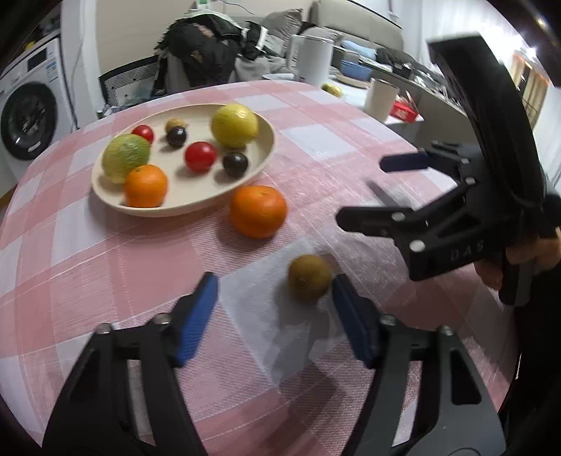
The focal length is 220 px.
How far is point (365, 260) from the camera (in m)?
0.153
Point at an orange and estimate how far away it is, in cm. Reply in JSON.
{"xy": [258, 208], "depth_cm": 13.8}
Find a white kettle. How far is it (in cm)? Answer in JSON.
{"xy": [312, 53], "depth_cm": 63.3}
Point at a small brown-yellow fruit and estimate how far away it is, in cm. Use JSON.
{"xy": [308, 271], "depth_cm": 11.6}
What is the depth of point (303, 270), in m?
0.118
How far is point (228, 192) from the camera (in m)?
0.150
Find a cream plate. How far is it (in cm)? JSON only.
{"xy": [191, 192], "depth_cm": 17.8}
